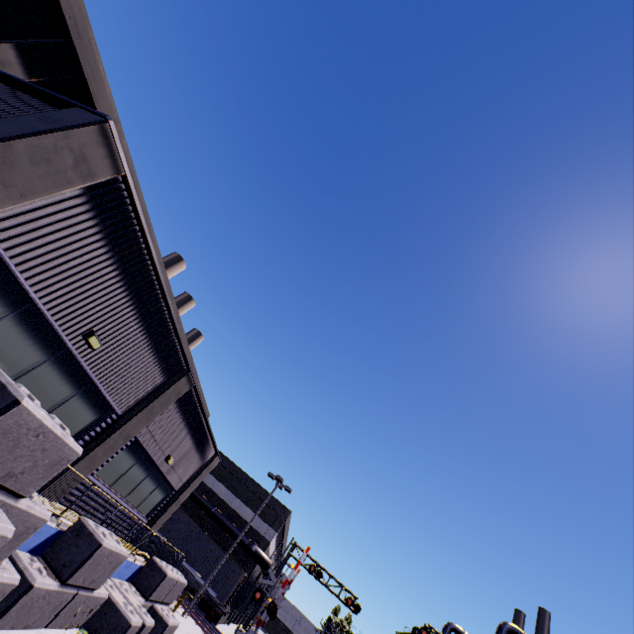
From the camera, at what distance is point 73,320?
7.24 meters

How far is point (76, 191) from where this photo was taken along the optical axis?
609 cm

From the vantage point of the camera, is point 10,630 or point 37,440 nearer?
point 37,440

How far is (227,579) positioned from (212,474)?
455 inches

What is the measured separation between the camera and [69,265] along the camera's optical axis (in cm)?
662

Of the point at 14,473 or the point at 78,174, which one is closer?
the point at 14,473

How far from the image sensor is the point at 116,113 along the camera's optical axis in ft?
40.5

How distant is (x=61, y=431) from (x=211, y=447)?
41.1ft

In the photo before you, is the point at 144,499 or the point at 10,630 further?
the point at 144,499

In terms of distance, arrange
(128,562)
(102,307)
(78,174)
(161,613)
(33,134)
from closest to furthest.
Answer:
(33,134)
(78,174)
(102,307)
(128,562)
(161,613)

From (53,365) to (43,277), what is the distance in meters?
2.37

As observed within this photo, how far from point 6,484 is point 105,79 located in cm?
1346

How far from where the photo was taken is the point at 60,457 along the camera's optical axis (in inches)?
210

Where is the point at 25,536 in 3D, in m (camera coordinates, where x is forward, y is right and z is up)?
(5.50, -5.06, -3.80)

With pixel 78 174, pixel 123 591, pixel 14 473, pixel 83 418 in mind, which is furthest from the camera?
pixel 123 591

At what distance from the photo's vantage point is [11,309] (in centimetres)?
622

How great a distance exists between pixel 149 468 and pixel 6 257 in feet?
33.7

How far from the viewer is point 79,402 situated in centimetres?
858

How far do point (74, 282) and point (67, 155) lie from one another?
263cm

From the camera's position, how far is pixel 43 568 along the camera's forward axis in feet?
22.5

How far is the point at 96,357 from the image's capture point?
820cm

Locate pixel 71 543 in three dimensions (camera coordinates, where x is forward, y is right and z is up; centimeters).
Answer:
(756, -585, -540)

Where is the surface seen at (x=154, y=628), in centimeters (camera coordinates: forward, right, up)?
(1191, -612, -1171)
